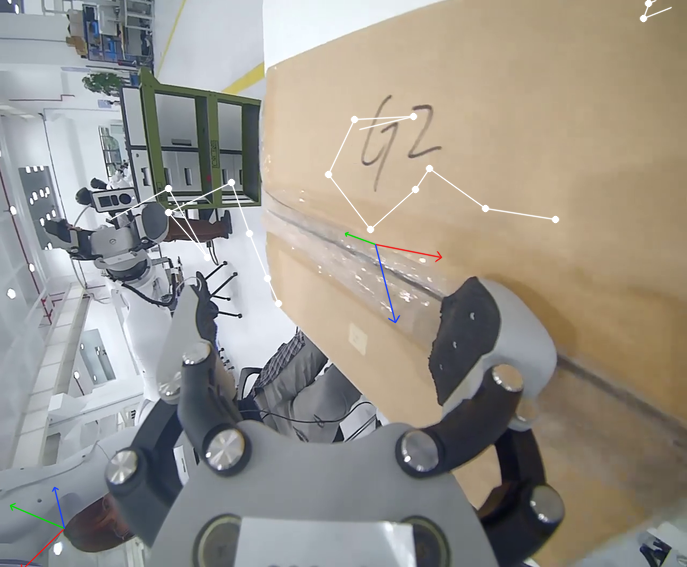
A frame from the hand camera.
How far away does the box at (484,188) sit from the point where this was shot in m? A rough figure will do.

0.10

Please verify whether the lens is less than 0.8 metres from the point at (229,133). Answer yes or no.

no

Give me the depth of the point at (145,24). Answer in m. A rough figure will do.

3.71

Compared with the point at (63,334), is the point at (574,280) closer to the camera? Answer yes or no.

yes

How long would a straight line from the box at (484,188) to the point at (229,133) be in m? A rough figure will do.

1.94

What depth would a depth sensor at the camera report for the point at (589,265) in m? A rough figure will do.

0.08

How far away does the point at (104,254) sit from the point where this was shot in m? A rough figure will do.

0.37

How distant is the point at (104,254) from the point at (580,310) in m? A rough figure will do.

0.51

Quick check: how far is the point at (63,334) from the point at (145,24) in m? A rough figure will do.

5.63

